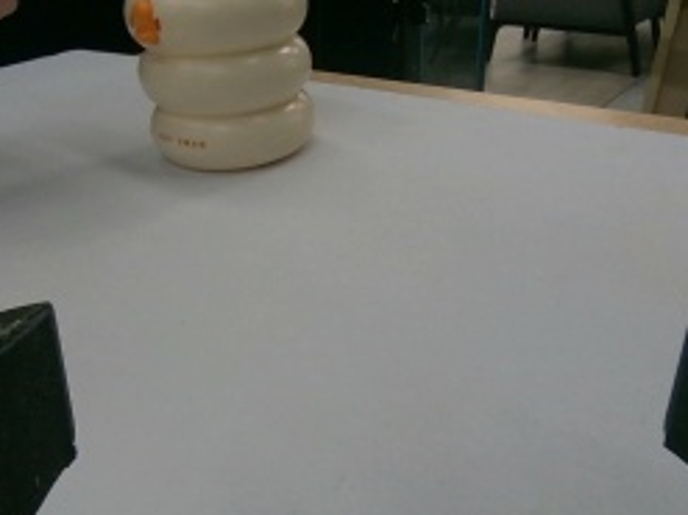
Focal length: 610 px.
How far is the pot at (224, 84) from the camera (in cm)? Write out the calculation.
Physical span ≈ 9.2 cm
Edge pixels: (143, 84), (305, 84)
Span in the image = 305 − 143 = 162 px
Depth = focal length × physical span / span in the image = 610 × 9.2 / 162 = 34.6 cm
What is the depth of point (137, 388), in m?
0.209
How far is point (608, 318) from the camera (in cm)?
22.4
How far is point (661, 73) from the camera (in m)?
1.331
